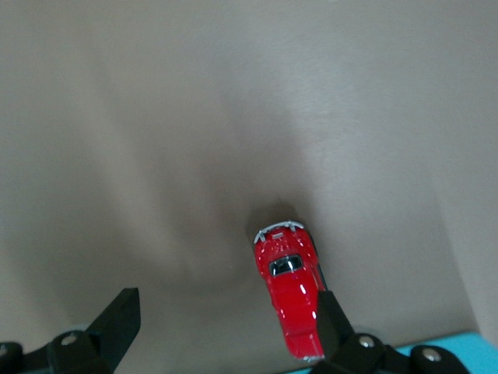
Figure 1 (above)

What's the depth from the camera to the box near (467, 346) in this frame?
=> 221 mm
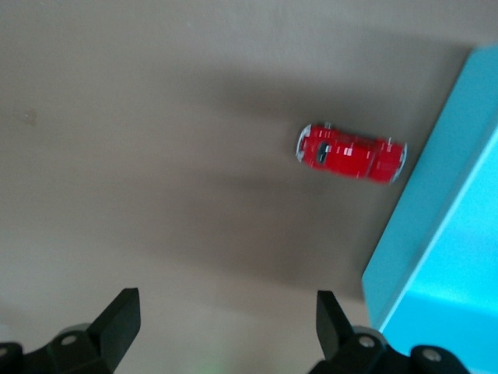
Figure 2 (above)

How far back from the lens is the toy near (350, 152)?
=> 299 mm
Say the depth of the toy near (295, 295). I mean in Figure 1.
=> 202 mm
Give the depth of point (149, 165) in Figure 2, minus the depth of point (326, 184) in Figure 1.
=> 140 mm
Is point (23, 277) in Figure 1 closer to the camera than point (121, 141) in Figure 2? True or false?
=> True
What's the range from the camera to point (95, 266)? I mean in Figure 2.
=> 450 mm
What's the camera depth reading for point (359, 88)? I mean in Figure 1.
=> 216 mm
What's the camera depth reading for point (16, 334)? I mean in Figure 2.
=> 540 mm
